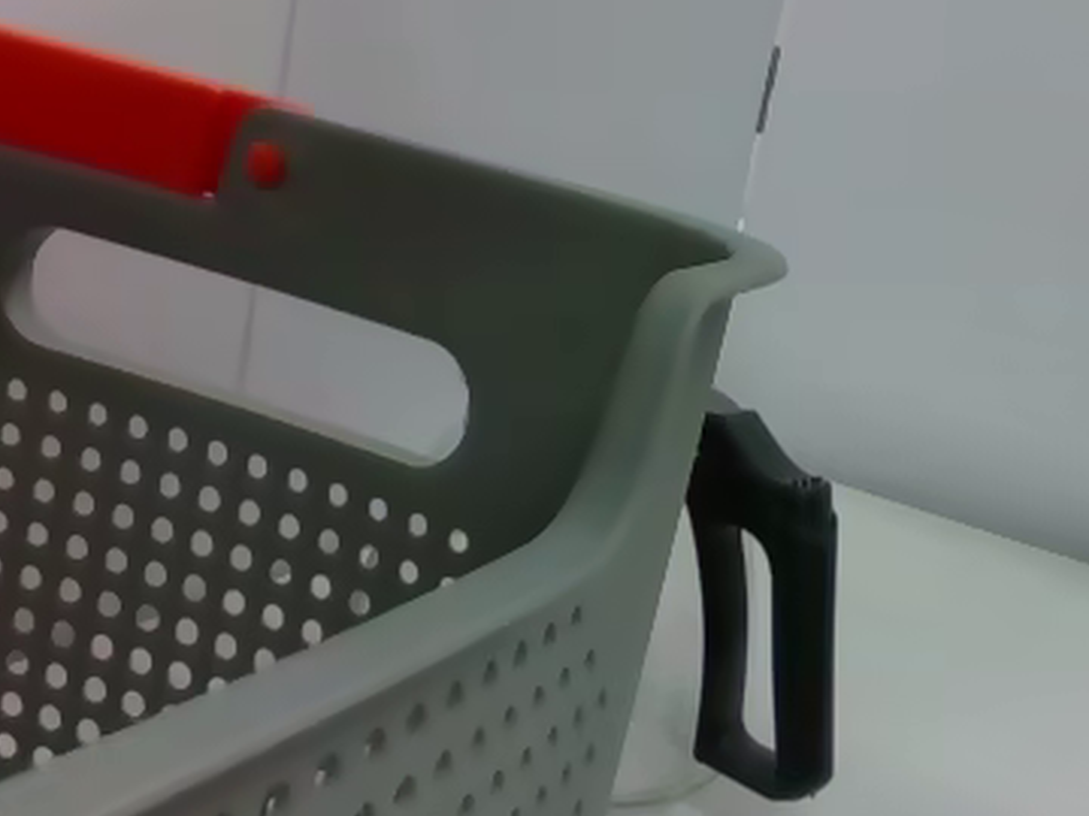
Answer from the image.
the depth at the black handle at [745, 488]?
50.4 cm
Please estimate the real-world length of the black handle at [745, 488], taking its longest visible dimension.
10.7 cm
